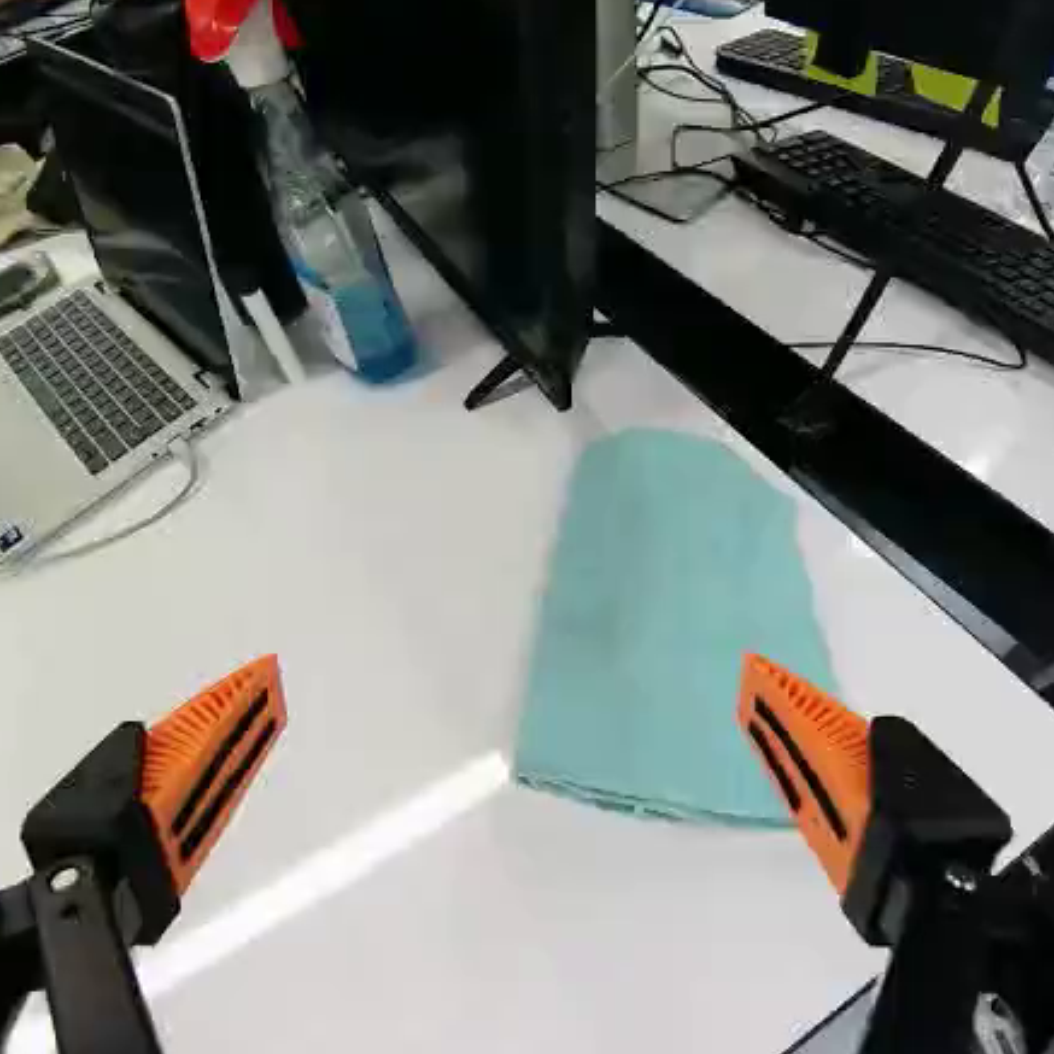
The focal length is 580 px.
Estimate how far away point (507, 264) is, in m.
0.365
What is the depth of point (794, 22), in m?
0.467
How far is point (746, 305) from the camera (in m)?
0.498
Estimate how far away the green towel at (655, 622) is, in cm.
33.2
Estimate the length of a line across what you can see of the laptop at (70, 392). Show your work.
Actual size ≈ 35.0 cm
Edge pixels: (13, 557), (172, 99)
Size in the image = √((172 - 13)² + (557 - 99)²) = 485 px
